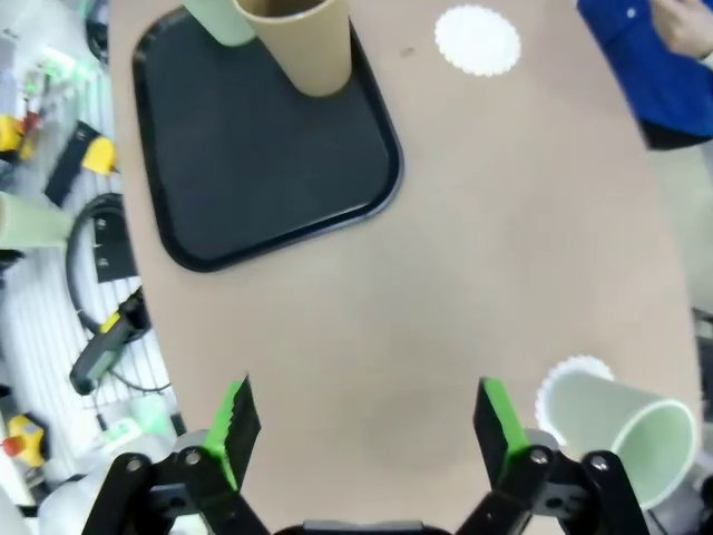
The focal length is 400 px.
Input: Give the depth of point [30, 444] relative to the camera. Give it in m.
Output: approximately 0.505 m
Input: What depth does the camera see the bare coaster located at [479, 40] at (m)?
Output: approximately 0.377 m
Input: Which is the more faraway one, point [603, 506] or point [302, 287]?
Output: point [302, 287]
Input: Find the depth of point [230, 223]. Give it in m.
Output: approximately 0.391 m
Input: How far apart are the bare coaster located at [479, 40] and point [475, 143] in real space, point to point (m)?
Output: approximately 0.125 m
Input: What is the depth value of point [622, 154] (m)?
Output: approximately 0.366 m
